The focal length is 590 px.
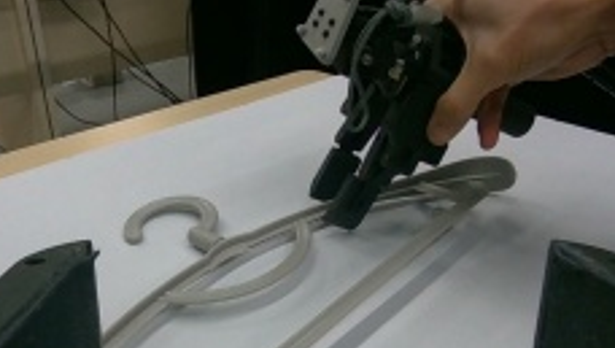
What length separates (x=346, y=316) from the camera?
0.33 meters

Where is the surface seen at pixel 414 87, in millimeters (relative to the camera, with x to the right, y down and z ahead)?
(61, -49, 348)

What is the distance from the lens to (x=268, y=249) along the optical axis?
38.5 cm

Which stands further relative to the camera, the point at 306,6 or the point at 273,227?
the point at 306,6

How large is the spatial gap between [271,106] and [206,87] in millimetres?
1036

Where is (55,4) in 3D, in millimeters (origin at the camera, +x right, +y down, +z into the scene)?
(-702, -470, 1631)

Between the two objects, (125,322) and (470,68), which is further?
(470,68)

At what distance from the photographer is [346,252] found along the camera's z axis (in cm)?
38.9

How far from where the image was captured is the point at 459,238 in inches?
16.10

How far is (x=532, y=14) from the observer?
33.0 cm

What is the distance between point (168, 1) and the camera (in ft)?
6.11

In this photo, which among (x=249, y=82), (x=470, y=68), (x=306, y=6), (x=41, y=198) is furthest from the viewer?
(x=249, y=82)

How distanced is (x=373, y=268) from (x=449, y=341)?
2.95 inches

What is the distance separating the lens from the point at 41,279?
80 mm

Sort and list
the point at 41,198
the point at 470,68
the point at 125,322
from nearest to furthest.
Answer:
the point at 125,322 → the point at 470,68 → the point at 41,198

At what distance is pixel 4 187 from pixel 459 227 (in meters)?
0.35

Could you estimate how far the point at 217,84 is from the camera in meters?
1.65

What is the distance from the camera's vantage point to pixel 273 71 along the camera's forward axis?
160.4cm

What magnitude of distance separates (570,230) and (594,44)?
0.458ft

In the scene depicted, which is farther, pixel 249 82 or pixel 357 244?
pixel 249 82

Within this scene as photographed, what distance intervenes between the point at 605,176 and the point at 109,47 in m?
1.58

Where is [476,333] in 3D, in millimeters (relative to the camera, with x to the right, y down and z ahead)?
(93, 88, 321)

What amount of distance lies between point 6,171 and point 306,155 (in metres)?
0.27
